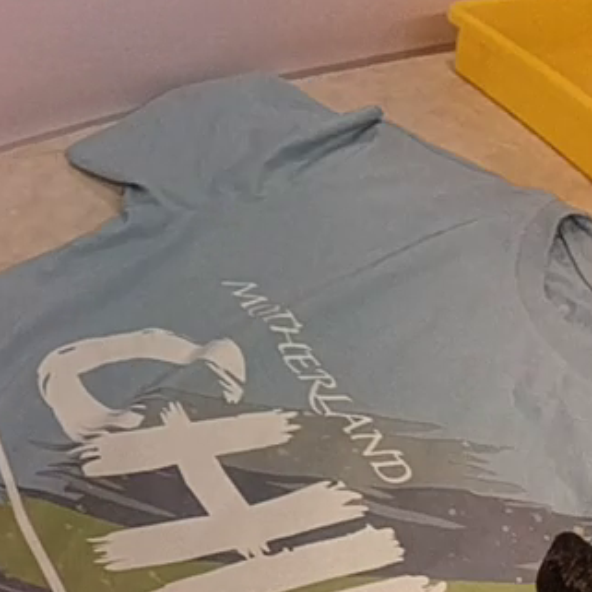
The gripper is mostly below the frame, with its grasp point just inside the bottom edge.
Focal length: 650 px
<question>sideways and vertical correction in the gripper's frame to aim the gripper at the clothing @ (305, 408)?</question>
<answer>Right 0.026 metres, down 0.113 metres</answer>
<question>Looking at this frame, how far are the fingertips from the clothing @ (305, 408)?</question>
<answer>About 0.217 metres</answer>
